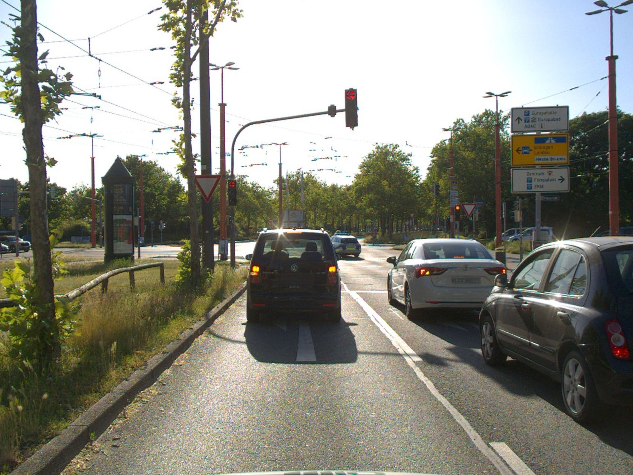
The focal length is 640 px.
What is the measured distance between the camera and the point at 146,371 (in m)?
6.59

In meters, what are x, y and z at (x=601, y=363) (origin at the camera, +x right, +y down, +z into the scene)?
(2.32, 0.97, 5.27)

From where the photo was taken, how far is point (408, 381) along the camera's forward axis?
6.79 m

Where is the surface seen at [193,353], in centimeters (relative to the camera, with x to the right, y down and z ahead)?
(-161, 145, 832)

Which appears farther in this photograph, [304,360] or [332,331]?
[332,331]

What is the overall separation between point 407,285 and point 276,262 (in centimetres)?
294

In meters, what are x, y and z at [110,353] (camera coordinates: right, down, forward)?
(-2.25, 1.20, 6.91)

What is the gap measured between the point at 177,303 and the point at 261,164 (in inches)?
972

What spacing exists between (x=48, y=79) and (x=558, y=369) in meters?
5.77

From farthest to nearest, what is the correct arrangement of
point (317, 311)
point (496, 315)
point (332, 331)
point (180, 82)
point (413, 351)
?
point (180, 82), point (317, 311), point (332, 331), point (413, 351), point (496, 315)

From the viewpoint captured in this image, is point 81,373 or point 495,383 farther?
point 495,383

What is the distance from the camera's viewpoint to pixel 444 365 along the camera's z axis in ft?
24.9

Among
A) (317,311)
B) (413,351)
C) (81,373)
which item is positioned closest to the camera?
(81,373)

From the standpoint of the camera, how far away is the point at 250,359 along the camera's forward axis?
321 inches

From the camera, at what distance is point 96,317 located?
306 inches

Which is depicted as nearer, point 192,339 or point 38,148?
point 38,148

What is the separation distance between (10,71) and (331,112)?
564 inches

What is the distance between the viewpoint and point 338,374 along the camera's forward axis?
7059 millimetres

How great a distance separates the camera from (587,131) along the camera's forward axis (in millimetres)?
72301

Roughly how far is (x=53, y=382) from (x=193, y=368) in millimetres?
1823

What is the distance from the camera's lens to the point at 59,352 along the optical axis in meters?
6.47

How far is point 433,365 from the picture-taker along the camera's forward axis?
7635mm

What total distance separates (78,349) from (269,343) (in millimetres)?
2733
